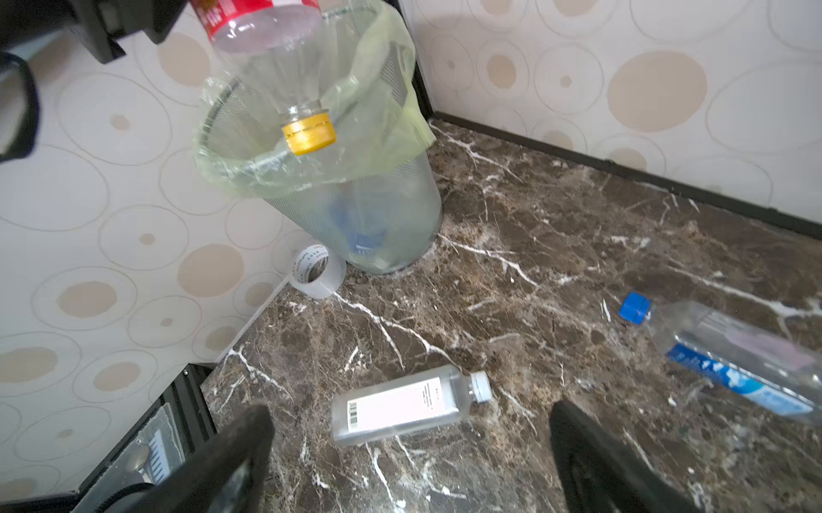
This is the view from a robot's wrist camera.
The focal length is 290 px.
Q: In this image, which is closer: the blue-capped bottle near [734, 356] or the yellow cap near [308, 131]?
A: the yellow cap
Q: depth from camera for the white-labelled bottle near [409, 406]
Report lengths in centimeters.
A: about 34.0 centimeters
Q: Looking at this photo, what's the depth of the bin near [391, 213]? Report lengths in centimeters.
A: about 39.9 centimeters
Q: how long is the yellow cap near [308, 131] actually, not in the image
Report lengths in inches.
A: about 1.2 inches
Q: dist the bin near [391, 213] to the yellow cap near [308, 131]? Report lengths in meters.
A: about 0.225 meters
